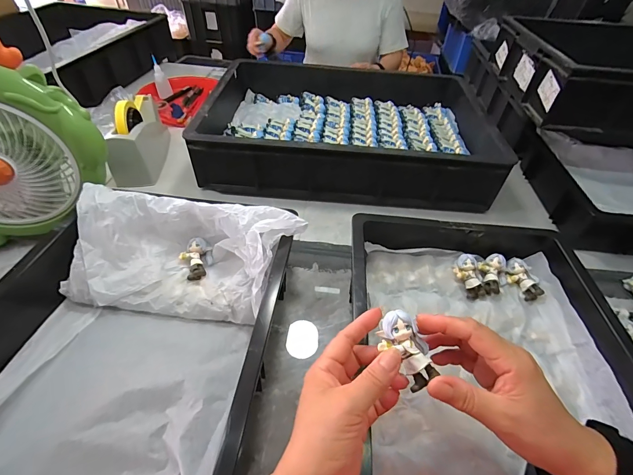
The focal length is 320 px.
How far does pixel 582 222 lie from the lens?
53.9 cm

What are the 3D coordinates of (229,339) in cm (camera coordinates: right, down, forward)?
(-10.9, 12.9, 40.9)

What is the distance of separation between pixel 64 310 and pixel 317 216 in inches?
15.73

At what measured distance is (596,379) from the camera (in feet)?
1.18

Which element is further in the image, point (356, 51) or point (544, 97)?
point (356, 51)

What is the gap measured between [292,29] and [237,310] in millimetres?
1125

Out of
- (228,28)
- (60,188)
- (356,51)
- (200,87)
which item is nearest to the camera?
(60,188)

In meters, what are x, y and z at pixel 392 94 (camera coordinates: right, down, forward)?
(0.201, -0.377, 0.847)

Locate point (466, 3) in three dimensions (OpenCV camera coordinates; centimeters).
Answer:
(75.6, -117.6, 160.4)

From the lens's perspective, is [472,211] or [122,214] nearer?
[122,214]

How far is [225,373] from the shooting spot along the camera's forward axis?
14.50 inches

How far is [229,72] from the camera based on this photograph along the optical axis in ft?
2.49

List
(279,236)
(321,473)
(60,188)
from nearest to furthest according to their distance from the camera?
1. (321,473)
2. (279,236)
3. (60,188)

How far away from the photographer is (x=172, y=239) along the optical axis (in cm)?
46.8

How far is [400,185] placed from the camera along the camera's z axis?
23.69 inches

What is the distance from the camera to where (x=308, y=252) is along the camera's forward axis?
537mm

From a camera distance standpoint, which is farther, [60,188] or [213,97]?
[213,97]

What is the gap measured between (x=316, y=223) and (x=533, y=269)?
356 mm

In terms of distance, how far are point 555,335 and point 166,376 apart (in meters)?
0.47

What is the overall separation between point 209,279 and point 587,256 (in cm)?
63.0

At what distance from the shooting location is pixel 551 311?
0.43 meters

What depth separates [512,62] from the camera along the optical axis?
0.73 m

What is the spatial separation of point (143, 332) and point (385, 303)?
311 mm
